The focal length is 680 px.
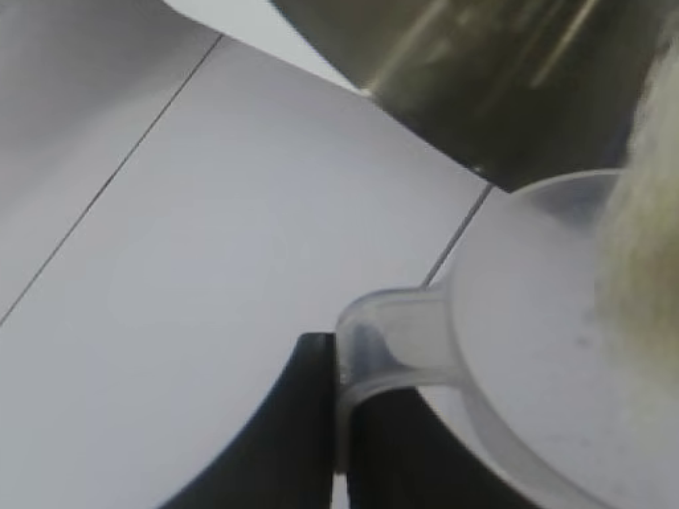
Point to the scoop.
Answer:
(393, 339)

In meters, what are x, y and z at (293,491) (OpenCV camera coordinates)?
(-0.005, 0.025, 0.074)

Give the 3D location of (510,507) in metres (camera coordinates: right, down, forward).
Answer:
(0.017, 0.025, 0.071)

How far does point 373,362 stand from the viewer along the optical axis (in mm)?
106

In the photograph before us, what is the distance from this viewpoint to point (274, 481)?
0.076m

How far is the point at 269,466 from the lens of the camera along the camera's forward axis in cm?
7.9

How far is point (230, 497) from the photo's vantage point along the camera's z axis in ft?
0.239

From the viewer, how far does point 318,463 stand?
86mm

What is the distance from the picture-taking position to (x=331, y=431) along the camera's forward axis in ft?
0.343

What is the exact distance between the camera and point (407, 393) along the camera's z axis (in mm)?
98

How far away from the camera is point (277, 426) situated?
0.089m
